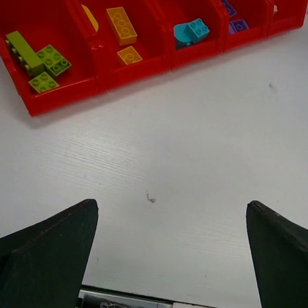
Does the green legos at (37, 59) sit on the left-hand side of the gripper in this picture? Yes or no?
yes

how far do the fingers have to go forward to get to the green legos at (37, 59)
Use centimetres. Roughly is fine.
31 centimetres

